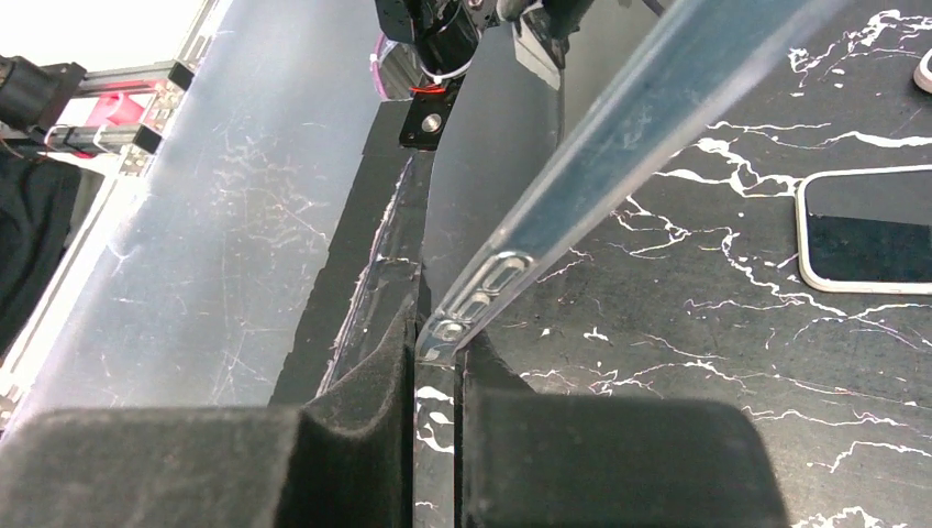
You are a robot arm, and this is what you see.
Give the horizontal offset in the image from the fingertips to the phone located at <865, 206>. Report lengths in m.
0.244 metres right
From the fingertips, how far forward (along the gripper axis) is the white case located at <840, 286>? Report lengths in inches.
3.2 inches
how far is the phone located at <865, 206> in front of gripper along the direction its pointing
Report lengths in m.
0.121 metres
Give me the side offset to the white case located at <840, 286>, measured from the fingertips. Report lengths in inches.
8.8 inches right
